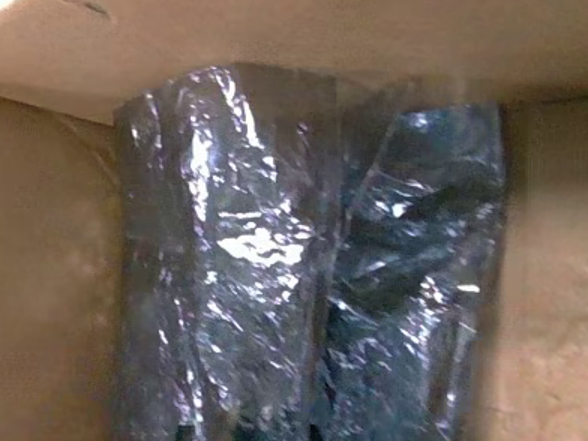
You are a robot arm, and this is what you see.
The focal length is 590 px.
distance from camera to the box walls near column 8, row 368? around 9.7 in
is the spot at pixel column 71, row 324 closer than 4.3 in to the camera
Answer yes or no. no
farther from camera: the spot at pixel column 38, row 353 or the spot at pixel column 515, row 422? the spot at pixel column 38, row 353
